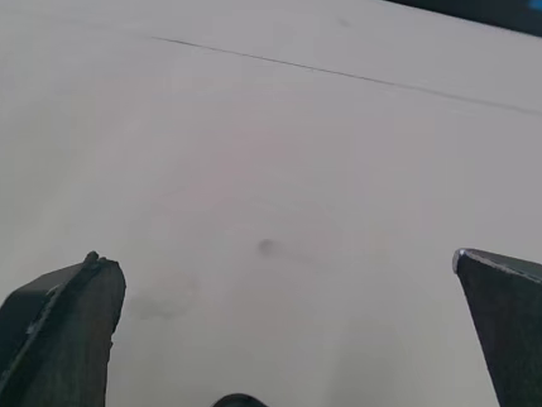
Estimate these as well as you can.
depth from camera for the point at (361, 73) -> Approx. 29.4 cm.
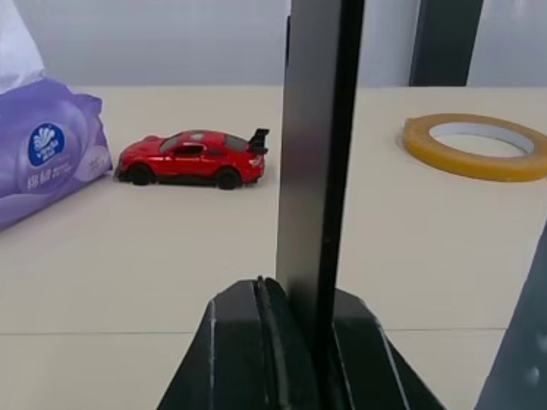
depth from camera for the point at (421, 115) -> Approx. 53.7 cm.
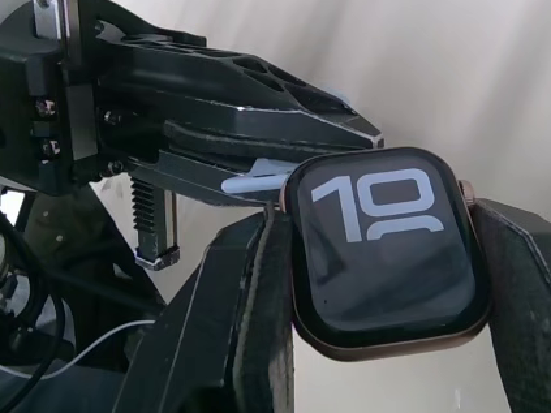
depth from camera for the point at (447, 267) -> Approx. 8.6 cm.
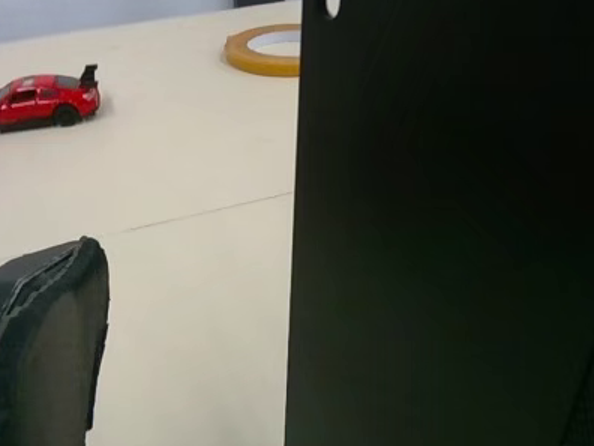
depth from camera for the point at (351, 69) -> Approx. 7.9 cm.
